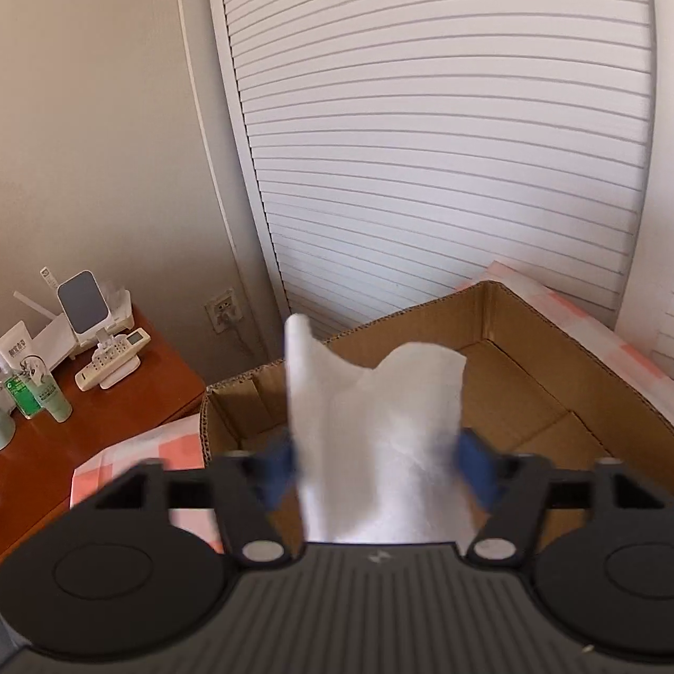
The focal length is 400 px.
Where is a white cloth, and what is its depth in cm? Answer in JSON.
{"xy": [378, 410], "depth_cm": 14.9}
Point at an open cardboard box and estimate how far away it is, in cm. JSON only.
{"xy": [621, 404], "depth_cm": 22.1}
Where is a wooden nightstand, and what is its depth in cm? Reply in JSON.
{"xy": [65, 436], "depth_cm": 39.7}
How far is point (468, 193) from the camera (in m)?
0.462
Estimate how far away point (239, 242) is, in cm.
85.0
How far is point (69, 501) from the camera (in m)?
0.322
